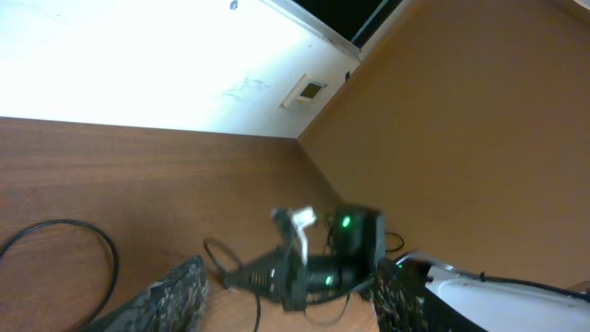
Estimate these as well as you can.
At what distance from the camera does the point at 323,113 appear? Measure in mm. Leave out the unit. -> 1122
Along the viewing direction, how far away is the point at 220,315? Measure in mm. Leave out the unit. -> 491
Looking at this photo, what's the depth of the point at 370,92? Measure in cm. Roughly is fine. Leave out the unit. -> 101
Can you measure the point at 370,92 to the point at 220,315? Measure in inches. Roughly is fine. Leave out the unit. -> 32
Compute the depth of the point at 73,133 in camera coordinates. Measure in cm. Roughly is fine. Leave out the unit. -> 55
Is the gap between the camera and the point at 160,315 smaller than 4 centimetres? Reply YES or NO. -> NO
